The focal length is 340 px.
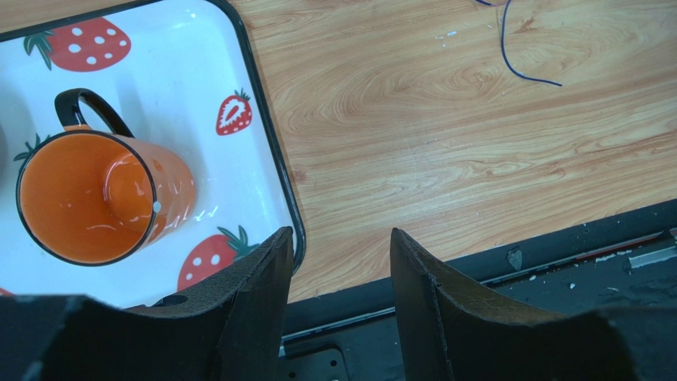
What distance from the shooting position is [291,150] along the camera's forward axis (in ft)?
1.044

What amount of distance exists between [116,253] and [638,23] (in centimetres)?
50.4

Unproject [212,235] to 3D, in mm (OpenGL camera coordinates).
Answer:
(-119, -38, -313)

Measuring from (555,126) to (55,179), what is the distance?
0.427m

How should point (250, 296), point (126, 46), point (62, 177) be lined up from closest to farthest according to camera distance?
point (250, 296) < point (62, 177) < point (126, 46)

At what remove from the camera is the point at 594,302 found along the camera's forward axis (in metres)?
0.350

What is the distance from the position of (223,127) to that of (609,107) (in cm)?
37.5

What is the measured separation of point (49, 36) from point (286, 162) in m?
0.223

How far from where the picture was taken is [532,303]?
34.6cm

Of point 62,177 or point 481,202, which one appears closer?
point 62,177

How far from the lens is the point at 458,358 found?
0.061 m

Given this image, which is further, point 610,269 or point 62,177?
point 610,269

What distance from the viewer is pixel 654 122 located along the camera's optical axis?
0.344 metres

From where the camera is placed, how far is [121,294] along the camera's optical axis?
1.015ft

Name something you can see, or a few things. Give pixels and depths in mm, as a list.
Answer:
- orange mug (88, 198): 275 mm
- strawberry-printed tray (273, 151): 304 mm

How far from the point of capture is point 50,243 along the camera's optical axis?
225mm

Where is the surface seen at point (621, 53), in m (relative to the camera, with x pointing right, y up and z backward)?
(0.276, 0.139, -0.337)

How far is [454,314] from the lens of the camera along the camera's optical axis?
2.51 inches
